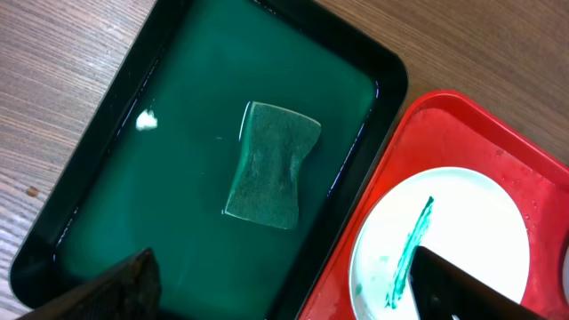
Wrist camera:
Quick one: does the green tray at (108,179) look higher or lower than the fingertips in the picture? higher
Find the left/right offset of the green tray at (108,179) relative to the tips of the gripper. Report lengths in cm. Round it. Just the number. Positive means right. -13
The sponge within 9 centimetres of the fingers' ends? no
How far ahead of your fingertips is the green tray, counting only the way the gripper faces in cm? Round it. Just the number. 12
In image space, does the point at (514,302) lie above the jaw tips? no
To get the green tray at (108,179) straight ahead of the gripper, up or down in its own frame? down
